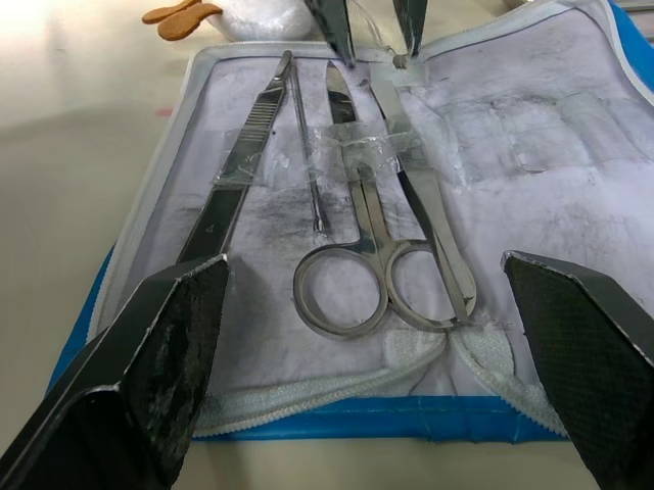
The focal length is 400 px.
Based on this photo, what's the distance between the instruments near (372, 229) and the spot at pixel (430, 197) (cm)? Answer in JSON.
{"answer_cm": 2.1}
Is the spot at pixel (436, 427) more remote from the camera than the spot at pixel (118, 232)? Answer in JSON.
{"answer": false}
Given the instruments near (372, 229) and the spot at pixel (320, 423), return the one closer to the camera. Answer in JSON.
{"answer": "spot at pixel (320, 423)"}
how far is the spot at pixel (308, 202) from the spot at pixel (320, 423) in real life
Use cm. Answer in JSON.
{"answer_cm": 5.9}
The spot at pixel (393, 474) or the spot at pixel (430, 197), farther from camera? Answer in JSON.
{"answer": "spot at pixel (430, 197)"}
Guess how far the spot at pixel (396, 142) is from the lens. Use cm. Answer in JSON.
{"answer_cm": 12.9}
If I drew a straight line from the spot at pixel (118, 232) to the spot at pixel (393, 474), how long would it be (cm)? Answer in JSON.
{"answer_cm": 9.3}
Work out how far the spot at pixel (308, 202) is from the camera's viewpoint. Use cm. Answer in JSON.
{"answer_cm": 11.5}
